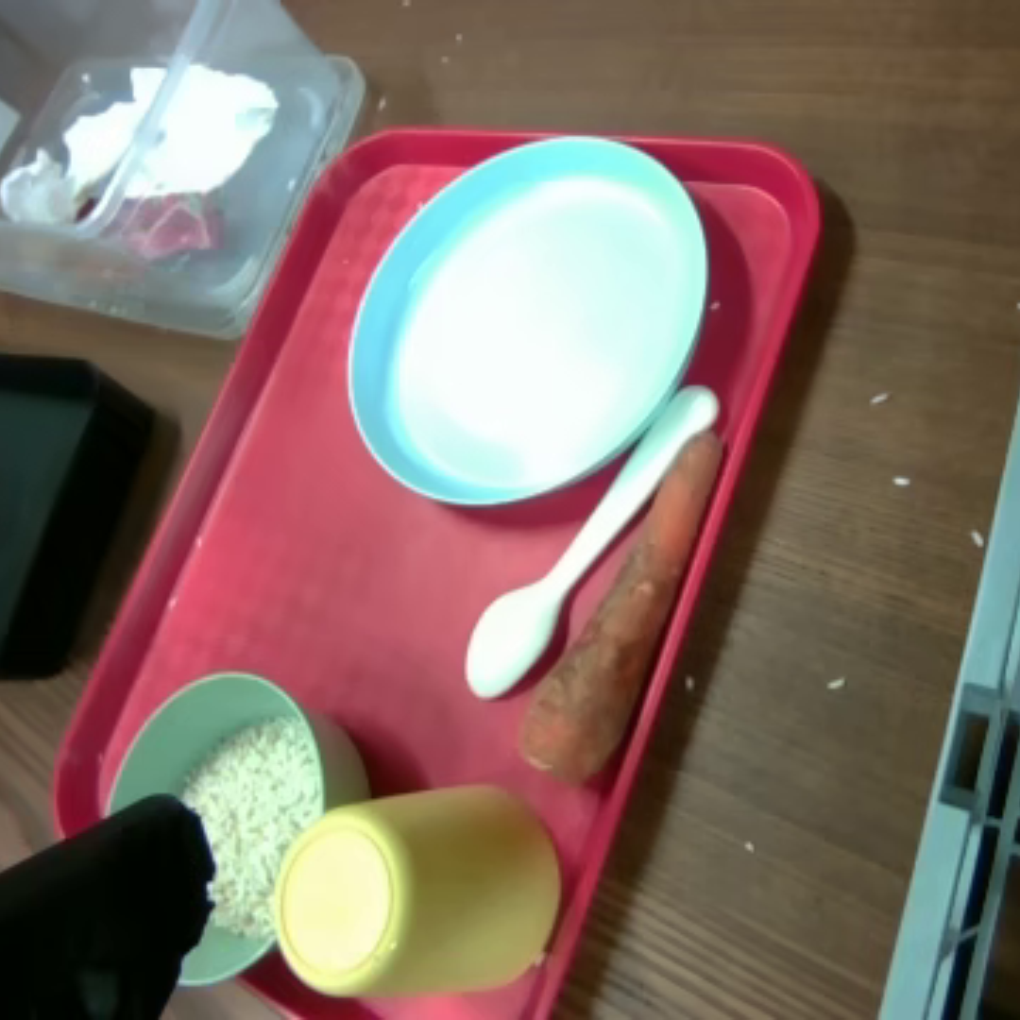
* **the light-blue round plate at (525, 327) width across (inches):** 7.4
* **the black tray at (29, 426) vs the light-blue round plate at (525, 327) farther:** black tray
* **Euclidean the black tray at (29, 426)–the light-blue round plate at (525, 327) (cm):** 36.2
